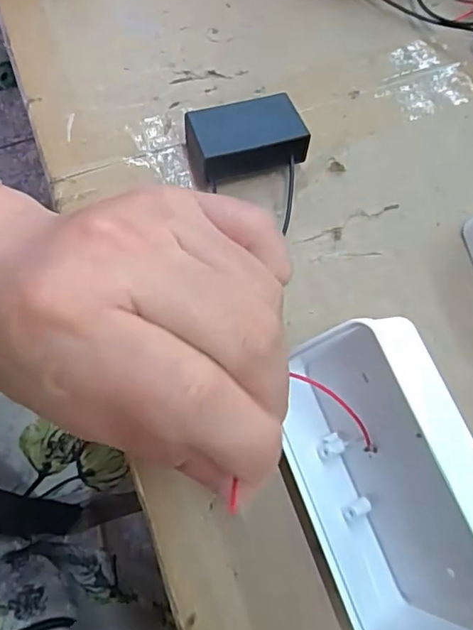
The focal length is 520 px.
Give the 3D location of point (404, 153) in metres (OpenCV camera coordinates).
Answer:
(0.079, -0.077, 0.240)

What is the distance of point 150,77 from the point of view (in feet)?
0.776

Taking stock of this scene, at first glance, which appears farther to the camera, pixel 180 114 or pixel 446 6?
pixel 446 6

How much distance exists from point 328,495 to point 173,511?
0.054 meters

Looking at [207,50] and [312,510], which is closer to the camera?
[312,510]

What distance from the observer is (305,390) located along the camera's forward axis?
0.655ft

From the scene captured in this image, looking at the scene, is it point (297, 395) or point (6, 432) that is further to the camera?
point (6, 432)

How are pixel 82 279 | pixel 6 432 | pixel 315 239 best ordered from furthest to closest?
pixel 6 432 > pixel 315 239 > pixel 82 279

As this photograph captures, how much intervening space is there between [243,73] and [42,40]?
104 millimetres

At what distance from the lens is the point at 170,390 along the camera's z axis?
11.4cm

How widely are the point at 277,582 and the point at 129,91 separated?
0.688 feet

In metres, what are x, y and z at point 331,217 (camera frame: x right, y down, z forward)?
(0.041, -0.044, 0.227)

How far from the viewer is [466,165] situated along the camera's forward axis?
240 mm

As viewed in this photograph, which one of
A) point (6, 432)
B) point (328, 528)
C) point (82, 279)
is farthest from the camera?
point (6, 432)

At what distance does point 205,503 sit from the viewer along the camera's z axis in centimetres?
19.3

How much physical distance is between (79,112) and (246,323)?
0.161m

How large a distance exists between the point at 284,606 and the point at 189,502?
43 mm

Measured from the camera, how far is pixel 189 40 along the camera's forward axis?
24.5 cm

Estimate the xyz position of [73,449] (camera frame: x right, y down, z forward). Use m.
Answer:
(-0.115, 0.091, 0.370)

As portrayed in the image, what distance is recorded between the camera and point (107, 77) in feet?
0.768

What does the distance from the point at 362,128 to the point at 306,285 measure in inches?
3.34

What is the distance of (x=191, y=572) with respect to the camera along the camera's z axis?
0.188 m

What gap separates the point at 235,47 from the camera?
0.245m
